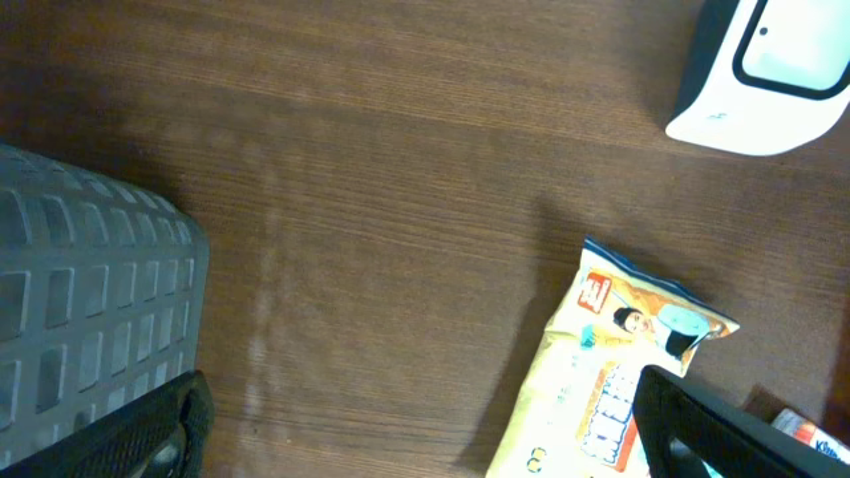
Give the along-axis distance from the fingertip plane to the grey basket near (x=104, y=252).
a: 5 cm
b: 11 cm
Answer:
b
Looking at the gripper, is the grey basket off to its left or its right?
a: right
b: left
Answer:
b
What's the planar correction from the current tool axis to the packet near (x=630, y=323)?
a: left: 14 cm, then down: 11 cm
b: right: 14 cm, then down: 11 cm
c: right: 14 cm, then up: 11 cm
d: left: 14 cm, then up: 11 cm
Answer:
b
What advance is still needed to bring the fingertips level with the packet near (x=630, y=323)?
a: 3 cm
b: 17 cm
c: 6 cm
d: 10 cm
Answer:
b
